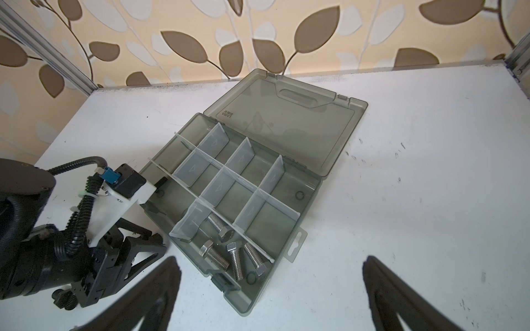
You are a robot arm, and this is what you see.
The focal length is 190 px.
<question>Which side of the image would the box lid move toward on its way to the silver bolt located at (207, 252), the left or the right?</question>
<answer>Left</answer>
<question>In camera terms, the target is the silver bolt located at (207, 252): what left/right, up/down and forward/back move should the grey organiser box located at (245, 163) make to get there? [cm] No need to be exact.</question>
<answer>Left: 5 cm, down: 13 cm and back: 8 cm</answer>
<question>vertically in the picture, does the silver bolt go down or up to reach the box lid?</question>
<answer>Up</answer>
